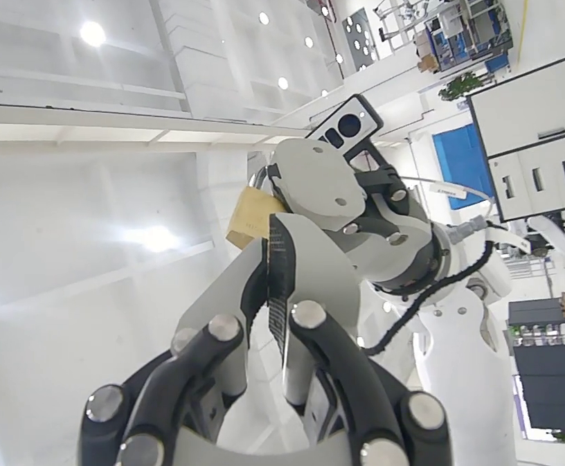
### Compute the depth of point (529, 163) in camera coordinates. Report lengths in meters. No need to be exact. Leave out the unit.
1.68

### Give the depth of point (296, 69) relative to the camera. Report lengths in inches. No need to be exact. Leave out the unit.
246

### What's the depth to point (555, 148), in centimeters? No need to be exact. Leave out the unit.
163

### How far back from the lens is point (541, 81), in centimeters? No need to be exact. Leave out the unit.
159

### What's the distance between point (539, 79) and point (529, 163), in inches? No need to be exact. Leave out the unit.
15

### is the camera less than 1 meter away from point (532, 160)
No

